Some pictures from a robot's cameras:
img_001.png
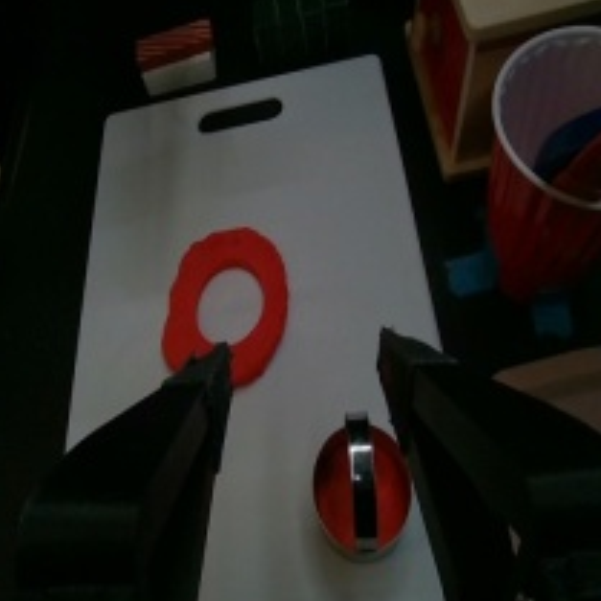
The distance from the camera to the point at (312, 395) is 32.1 centimetres.
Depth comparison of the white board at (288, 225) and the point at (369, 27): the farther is the point at (369, 27).
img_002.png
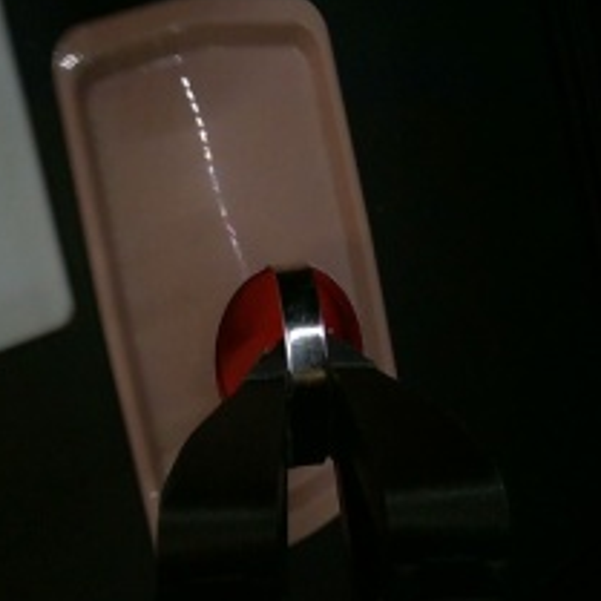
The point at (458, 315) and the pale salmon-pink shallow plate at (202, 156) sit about 17.7 centimetres from each other.
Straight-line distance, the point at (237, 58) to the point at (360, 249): 10.8 centimetres.
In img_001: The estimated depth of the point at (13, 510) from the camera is 30.8 centimetres.
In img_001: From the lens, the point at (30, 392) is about 34.4 centimetres away.
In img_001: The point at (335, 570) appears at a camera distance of 27.4 centimetres.
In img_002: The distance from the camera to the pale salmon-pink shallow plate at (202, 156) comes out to 24.6 centimetres.
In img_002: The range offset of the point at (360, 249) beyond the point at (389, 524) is 19.4 centimetres.
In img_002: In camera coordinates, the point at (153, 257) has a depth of 23.4 centimetres.
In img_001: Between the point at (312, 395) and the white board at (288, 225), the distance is 11.8 centimetres.
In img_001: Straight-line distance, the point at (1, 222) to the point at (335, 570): 38.7 centimetres.
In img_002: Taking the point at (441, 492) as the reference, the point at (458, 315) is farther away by 22.5 centimetres.
